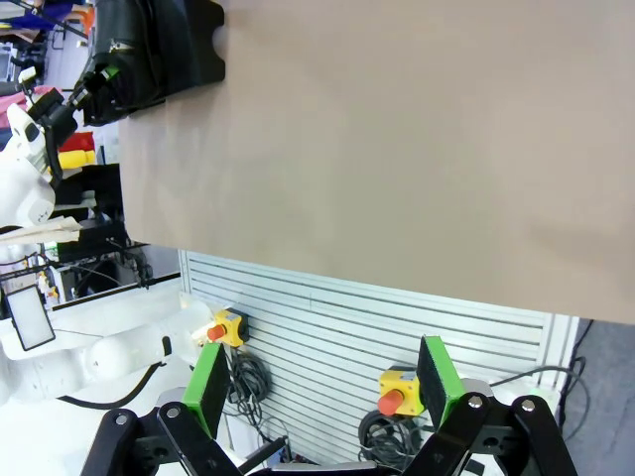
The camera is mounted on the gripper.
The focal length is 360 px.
Prompt: At what distance from the camera does the point at column 368, row 258 appear?
Response: about 51.1 cm

Prompt: how far between the point at column 152, row 175 and the point at column 383, row 172
Response: about 62.8 cm

Prompt: Can you tell how far the point at column 273, row 177 is from the camera?
Response: about 58.9 cm

